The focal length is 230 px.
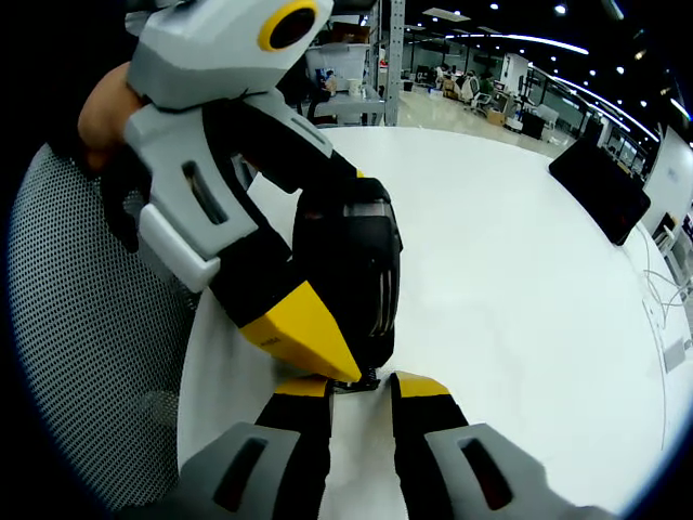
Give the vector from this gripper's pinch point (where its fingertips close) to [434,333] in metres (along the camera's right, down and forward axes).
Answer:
(0.047, -0.018, 0.013)

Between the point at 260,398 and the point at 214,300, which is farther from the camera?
the point at 214,300

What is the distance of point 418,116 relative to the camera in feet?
9.058

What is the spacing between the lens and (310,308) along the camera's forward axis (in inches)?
3.02

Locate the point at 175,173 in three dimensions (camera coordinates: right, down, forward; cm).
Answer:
(-5.7, -2.9, 5.3)

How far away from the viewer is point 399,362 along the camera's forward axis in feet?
0.420

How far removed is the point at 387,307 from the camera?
0.298 feet

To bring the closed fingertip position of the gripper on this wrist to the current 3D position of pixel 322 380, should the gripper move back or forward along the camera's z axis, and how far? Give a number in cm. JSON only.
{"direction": "back", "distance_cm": 3.2}

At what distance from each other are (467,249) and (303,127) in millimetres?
161

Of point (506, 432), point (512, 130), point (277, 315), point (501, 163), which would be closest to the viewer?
point (277, 315)

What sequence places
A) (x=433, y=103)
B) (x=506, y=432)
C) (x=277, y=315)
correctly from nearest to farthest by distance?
(x=277, y=315) → (x=506, y=432) → (x=433, y=103)

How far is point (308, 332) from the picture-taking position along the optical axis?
7.4 centimetres

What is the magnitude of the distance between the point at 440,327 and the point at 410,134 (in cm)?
35.3

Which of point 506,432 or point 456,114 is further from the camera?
point 456,114

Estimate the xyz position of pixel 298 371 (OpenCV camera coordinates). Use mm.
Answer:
(-34, 62, 124)

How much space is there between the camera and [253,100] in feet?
0.306

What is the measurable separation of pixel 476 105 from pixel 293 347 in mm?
5334

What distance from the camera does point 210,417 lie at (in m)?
0.099

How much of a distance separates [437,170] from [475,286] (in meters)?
0.180

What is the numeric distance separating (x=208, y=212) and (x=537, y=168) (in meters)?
0.527

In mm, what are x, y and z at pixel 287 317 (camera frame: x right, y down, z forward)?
(-22, 17, 70)

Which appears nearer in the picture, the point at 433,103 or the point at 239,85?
the point at 239,85

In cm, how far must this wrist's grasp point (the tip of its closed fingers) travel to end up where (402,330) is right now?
3.6

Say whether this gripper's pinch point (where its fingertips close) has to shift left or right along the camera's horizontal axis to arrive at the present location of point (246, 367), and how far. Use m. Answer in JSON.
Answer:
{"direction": "left", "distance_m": 0.073}

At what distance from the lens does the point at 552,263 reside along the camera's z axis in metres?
0.175

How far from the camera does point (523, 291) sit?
156 mm

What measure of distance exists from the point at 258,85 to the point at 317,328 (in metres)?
0.124
